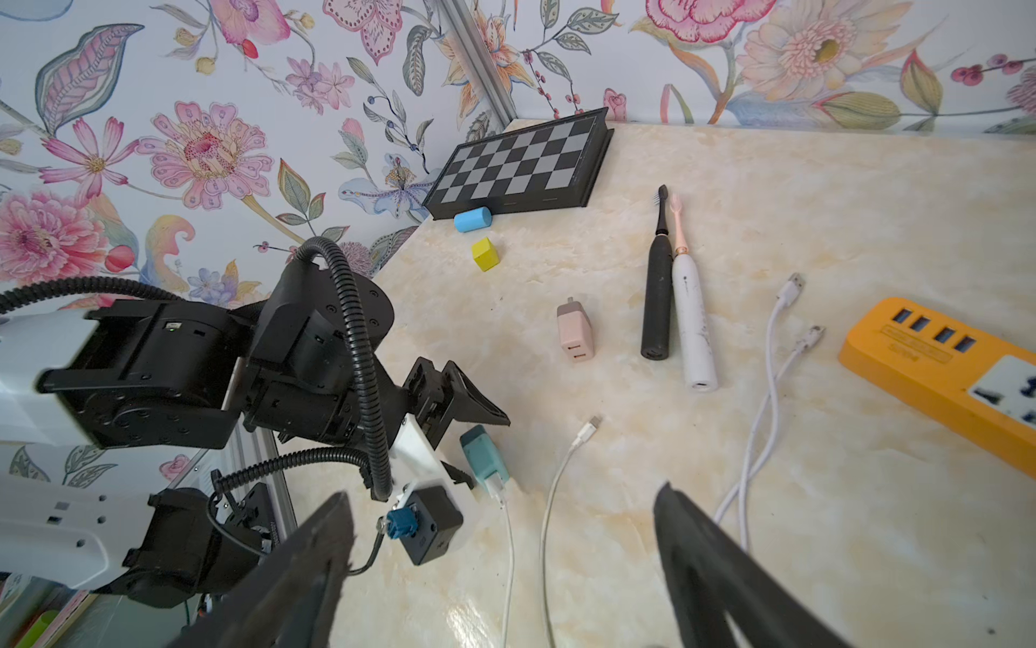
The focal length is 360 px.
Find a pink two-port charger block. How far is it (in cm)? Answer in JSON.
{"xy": [577, 337], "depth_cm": 35.7}
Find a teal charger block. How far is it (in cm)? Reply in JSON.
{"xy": [482, 457], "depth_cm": 33.3}
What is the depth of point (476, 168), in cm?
64.3
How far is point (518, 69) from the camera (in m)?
0.68
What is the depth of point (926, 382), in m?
0.23
